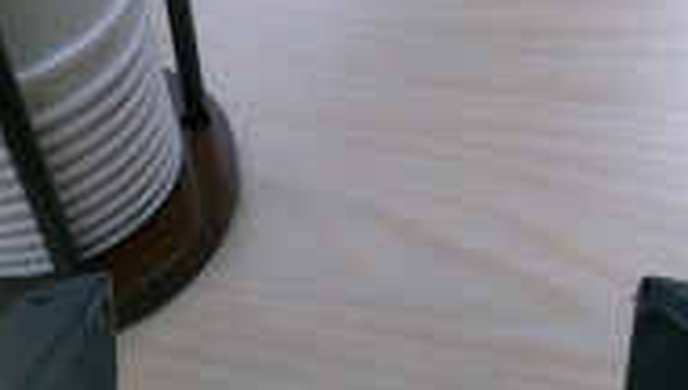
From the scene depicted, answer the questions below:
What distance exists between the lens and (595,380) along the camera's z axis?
0.173 metres

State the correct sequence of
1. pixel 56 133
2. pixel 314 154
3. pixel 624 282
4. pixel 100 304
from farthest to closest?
pixel 314 154
pixel 624 282
pixel 56 133
pixel 100 304

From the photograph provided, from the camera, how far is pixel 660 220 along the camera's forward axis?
0.677 feet

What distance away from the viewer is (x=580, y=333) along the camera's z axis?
182 millimetres

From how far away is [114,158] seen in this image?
181 mm

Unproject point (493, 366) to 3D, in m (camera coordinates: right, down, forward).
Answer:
(0.033, 0.039, 0.176)

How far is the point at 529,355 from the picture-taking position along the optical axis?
0.178 m

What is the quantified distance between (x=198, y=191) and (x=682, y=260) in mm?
122

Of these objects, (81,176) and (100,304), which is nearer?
(100,304)

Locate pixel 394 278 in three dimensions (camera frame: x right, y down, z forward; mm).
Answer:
(12, 21, 196)

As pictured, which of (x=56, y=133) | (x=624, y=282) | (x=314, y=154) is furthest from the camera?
(x=314, y=154)

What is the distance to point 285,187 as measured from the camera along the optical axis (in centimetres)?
22.1

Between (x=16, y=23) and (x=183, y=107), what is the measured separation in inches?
3.09

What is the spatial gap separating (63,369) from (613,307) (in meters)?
0.143

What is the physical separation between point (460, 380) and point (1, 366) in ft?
0.393

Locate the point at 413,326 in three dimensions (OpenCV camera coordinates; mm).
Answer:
(16, 31, 185)

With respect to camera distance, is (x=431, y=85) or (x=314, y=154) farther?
(x=431, y=85)

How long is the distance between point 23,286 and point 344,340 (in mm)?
77

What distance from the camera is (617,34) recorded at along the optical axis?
10.49 inches

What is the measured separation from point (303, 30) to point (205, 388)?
0.144 meters

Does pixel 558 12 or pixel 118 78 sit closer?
pixel 118 78

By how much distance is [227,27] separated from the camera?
0.924 feet

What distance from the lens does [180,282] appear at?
19.4 cm
